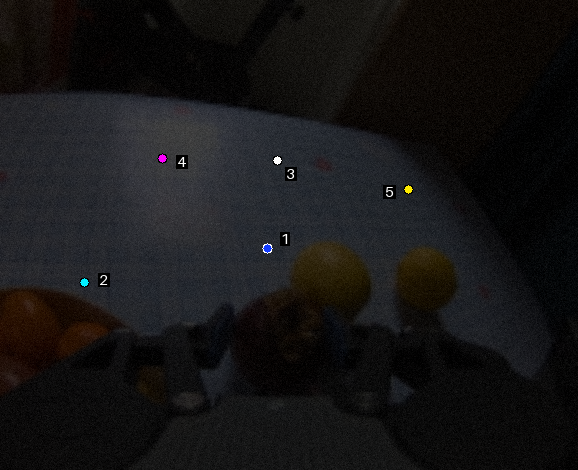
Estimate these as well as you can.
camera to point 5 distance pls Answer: Approximately 15.9 inches
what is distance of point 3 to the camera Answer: Approximately 12.8 inches
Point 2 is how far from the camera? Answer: Approximately 6.6 inches
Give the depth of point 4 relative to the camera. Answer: Approximately 10.3 inches
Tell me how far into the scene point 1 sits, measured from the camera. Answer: Approximately 9.7 inches
